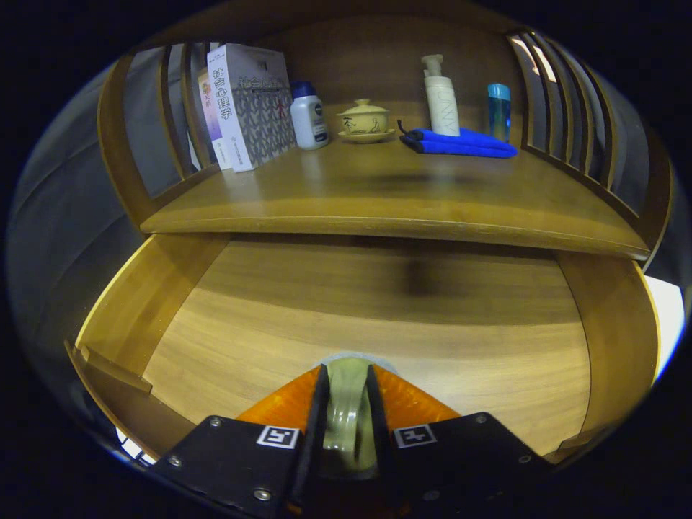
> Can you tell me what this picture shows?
A gripper with orange-edged jaws holds a pale green object in front of wooden shelving that has bottles, a box, a lidded cup and a blue cloth on its upper shelf.
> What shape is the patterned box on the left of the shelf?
rectangular
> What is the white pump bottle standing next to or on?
The white pump bottle is on the blue cloth, next to a blue-green bottle.
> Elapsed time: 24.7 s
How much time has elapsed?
24.7 s
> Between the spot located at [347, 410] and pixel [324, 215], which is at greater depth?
pixel [324, 215]
